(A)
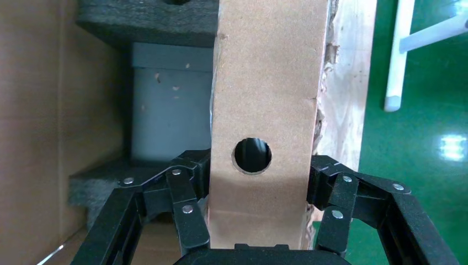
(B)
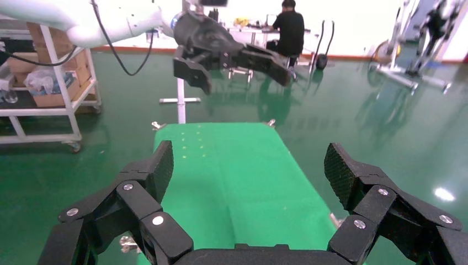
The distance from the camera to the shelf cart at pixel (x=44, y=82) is 77 inches.
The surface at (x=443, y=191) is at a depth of 87 inches.
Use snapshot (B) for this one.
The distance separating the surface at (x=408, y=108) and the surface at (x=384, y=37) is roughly 102 inches.
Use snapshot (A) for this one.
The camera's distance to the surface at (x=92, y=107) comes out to 15 inches.
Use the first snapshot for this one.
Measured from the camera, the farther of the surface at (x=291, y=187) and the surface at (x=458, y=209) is the surface at (x=458, y=209).
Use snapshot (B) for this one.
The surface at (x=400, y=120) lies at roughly 130 inches from the camera.
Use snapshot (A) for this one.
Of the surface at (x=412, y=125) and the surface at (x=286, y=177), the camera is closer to the surface at (x=286, y=177).
